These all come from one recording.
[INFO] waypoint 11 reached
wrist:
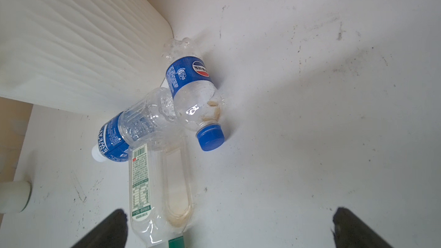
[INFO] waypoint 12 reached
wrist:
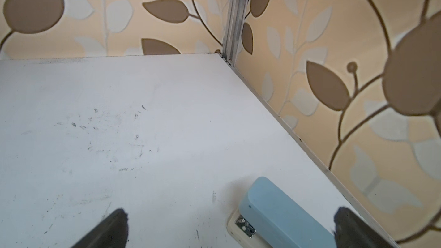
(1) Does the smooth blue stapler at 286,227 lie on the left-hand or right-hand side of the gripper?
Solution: Right.
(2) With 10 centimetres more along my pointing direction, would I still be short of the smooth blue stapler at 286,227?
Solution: No.
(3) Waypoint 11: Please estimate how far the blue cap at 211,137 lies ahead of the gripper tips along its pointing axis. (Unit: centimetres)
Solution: 13.7 centimetres.
